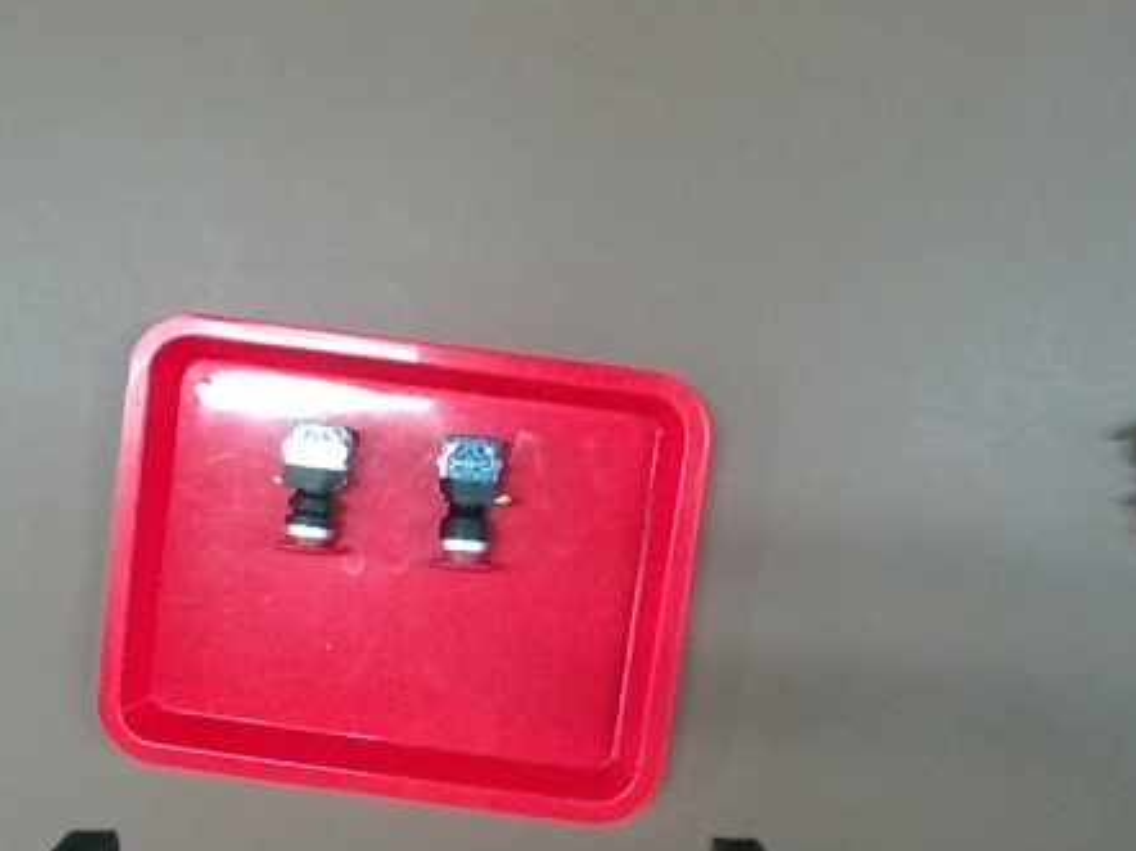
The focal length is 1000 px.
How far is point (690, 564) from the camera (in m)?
0.575
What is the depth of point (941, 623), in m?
0.600
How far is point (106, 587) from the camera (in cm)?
58.4
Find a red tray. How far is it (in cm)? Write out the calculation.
Pixel: (371, 664)
Endpoints: (113, 532), (685, 604)
Size in pixels = √((685 - 113)² + (604 - 532)²) = 577 px
True size ≈ 33.5 cm
Depth = focal length × true size / size in pixels = 1000 × 33.5 / 577 = 58.1 cm
